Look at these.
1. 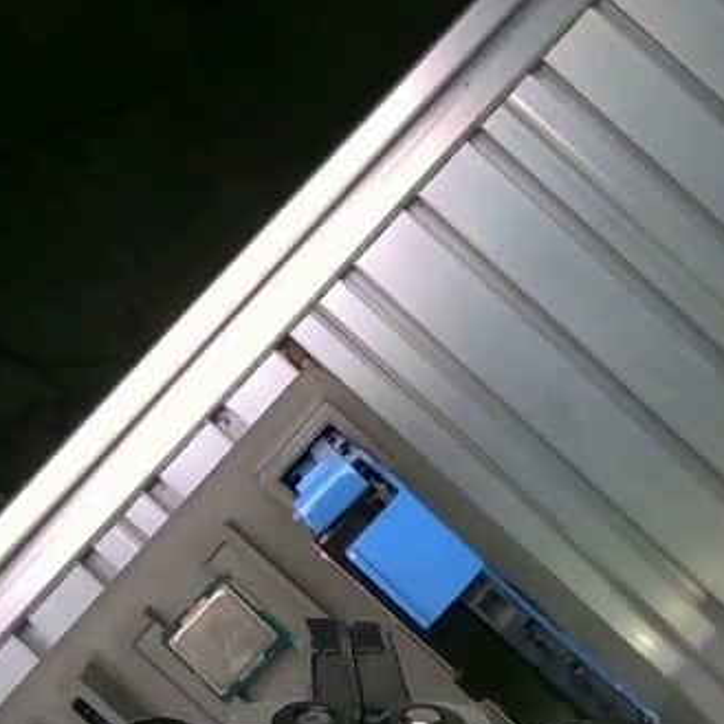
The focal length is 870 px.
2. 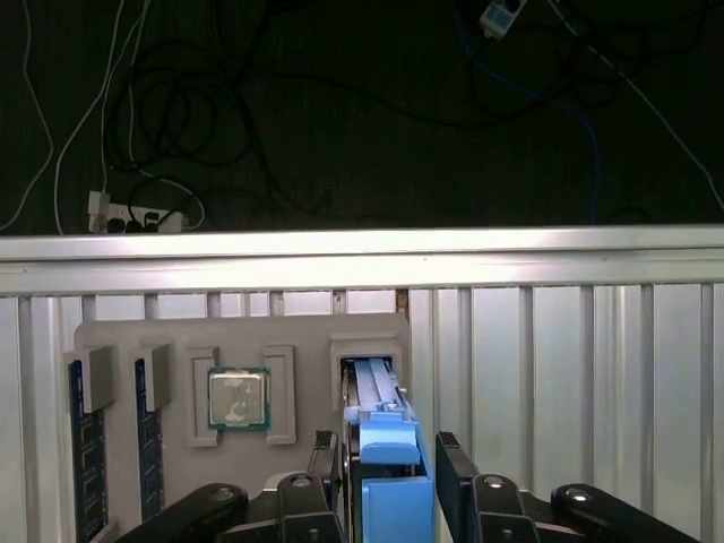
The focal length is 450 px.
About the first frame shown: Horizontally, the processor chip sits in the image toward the left.
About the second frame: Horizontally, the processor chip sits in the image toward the left.
